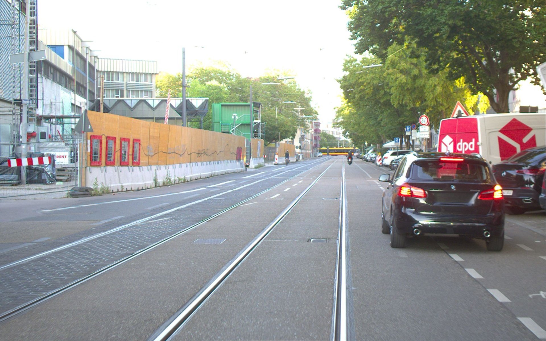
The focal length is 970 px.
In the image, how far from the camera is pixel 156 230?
18810mm

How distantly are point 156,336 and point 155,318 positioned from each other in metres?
0.88

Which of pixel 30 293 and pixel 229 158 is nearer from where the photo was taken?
pixel 30 293

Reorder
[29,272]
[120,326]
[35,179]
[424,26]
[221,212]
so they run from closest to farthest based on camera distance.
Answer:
[120,326] < [29,272] < [221,212] < [424,26] < [35,179]

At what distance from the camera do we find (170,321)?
8748mm

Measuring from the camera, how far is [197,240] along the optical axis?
16712 millimetres

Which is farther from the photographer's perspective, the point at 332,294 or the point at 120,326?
the point at 332,294

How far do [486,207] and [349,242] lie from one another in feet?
8.42

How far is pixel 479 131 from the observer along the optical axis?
24.8 metres

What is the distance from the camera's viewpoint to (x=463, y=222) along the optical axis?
1487cm

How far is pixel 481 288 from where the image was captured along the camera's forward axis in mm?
11019

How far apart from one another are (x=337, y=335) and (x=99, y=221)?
45.4ft

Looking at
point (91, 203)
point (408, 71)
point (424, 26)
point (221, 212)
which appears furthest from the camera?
point (408, 71)

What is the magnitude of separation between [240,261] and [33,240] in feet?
17.3

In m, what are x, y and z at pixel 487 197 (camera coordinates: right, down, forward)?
(3.28, 0.46, 14.78)

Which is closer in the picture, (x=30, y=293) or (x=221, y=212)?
(x=30, y=293)

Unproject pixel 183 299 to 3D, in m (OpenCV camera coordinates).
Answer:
(-0.89, 1.34, 9.89)

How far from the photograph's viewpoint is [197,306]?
31.9ft

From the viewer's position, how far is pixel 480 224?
1492 cm

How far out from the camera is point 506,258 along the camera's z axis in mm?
14361

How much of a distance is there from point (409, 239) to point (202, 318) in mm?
7096

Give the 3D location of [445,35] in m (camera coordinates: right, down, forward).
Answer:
(6.09, -4.54, 33.99)

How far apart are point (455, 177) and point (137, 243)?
533 cm
